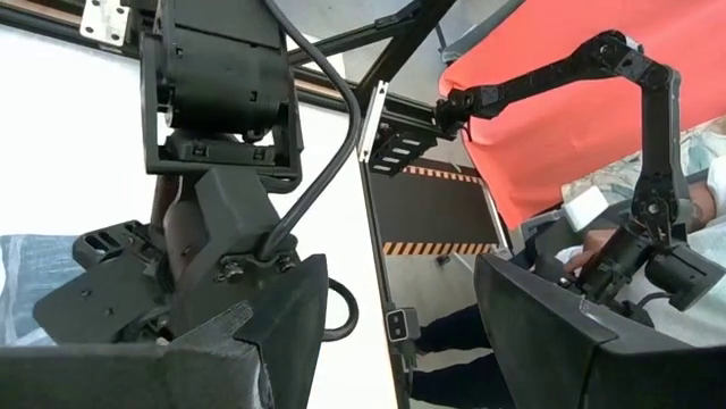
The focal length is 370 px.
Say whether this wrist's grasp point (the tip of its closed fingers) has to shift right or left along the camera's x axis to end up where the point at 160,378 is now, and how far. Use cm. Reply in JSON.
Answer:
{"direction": "left", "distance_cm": 3.1}

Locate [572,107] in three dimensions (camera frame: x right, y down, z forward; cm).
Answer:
(119.5, -58.4, 211.3)

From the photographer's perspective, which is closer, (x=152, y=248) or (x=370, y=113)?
(x=152, y=248)

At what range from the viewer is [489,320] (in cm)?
9.5

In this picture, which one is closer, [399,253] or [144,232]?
[144,232]

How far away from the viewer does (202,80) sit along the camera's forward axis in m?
0.185

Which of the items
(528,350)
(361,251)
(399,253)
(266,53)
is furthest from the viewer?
(399,253)

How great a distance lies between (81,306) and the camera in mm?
204

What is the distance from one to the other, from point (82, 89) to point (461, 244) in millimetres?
1816

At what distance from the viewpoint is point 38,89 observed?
458 mm

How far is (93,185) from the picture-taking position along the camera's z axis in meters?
0.445

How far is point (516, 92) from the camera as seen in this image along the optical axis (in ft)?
2.298

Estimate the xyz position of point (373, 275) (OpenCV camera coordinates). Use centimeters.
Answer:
(1.3, 11.3, 61.7)

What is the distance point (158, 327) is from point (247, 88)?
14.4 cm

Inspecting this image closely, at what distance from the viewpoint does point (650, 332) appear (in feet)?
0.203

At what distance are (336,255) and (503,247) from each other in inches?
70.74

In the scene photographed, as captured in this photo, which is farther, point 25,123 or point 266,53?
point 25,123

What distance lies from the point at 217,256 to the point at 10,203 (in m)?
0.393

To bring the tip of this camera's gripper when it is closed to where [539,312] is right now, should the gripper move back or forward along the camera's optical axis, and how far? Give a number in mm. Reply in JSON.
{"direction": "back", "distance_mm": 37}

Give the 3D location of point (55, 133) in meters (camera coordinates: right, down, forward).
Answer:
(-0.383, -0.092, 0.447)

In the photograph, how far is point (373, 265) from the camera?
0.625 meters

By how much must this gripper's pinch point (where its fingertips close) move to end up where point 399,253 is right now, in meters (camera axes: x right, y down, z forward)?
(0.153, 0.202, 1.674)

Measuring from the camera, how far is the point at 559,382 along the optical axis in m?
0.067

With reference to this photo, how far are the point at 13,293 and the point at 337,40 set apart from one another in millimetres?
523

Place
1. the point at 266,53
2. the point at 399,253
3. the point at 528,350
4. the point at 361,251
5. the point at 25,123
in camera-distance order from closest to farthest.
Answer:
the point at 528,350 → the point at 266,53 → the point at 25,123 → the point at 361,251 → the point at 399,253

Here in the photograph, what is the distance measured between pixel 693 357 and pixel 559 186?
2454 millimetres

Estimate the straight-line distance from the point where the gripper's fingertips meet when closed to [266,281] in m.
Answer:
0.091
